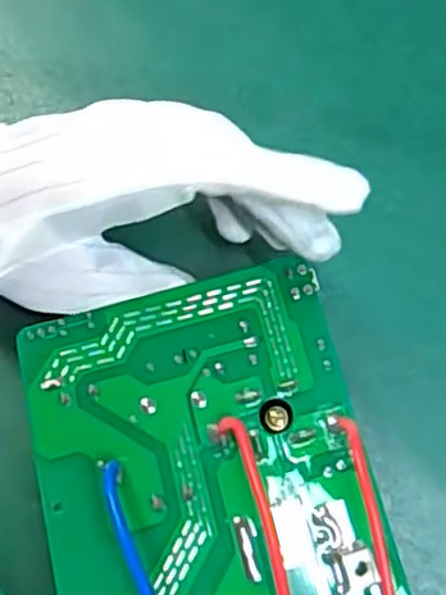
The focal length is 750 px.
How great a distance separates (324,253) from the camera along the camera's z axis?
276 millimetres

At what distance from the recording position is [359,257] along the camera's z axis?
343 millimetres

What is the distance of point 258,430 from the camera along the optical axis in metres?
0.277

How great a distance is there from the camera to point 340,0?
0.374m

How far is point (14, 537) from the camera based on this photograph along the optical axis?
324 mm

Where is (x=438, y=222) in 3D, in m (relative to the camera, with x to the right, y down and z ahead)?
(0.101, -0.036, 0.346)

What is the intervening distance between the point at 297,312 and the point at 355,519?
72 millimetres

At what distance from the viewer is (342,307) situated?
1.116ft

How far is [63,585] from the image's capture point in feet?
0.888

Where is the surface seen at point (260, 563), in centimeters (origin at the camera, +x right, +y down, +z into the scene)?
(1.3, 8.5, 27.0)

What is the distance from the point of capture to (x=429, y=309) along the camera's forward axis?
1.113 feet

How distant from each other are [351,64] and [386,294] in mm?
119

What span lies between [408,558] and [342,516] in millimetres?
67

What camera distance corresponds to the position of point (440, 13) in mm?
369

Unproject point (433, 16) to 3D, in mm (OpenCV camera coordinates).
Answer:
(111, -147, 370)
